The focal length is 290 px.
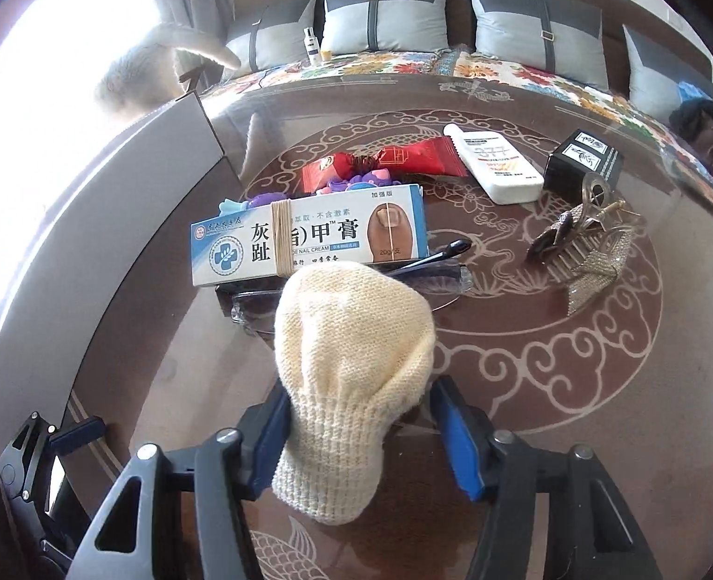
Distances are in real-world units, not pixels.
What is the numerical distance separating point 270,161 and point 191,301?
0.553 ft

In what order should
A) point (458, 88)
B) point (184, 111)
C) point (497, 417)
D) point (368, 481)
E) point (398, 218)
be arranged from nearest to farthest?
1. point (368, 481)
2. point (497, 417)
3. point (398, 218)
4. point (184, 111)
5. point (458, 88)

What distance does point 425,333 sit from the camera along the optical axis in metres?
0.100

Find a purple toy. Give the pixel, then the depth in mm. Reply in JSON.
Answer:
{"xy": [354, 182], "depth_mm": 185}

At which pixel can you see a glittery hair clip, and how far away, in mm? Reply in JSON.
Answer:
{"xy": [587, 252], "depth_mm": 123}

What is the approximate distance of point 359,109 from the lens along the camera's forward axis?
31.6cm

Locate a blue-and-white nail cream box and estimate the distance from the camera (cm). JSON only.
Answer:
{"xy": [312, 233], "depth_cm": 14.9}

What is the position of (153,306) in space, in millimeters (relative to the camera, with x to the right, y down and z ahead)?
(-162, 11, 187)

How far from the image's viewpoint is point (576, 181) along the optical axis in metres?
0.156

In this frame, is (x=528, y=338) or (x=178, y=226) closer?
(x=528, y=338)

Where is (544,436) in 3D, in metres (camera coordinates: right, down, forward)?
(0.087, 0.067, 0.099)

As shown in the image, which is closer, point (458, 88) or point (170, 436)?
point (170, 436)

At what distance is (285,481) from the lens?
0.087 m

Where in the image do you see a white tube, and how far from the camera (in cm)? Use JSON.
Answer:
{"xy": [498, 168], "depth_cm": 18.2}

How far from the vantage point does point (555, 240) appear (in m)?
0.129

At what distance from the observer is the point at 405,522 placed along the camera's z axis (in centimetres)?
9.1

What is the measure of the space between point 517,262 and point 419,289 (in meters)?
0.065

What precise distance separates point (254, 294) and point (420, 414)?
0.116m

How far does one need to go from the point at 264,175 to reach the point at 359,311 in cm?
21.8

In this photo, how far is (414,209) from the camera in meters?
0.142

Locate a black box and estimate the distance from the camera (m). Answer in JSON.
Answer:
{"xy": [584, 159], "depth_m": 0.153}

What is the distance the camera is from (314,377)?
3.52 inches

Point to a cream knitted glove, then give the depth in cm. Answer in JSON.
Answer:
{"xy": [354, 359], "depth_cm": 9.0}
